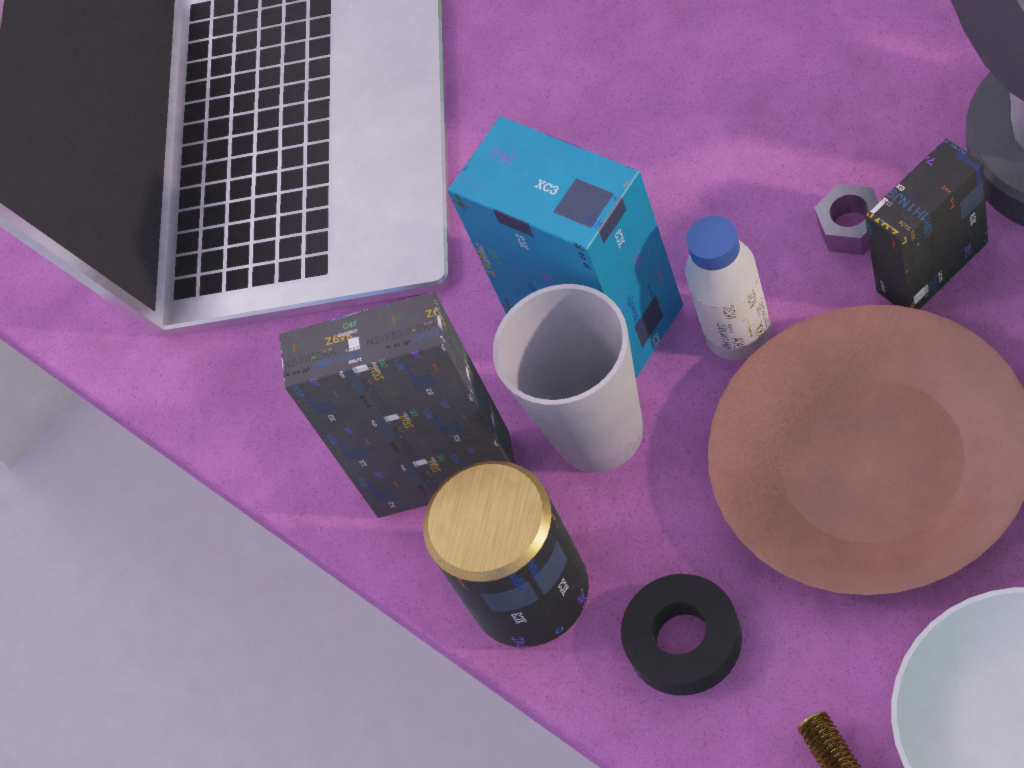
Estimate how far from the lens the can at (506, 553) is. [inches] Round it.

42

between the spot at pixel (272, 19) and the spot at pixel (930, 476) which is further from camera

spot at pixel (272, 19)

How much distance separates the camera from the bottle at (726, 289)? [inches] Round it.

45

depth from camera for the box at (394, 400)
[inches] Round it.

44

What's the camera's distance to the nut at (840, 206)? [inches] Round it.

49

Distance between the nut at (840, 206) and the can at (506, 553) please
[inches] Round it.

14

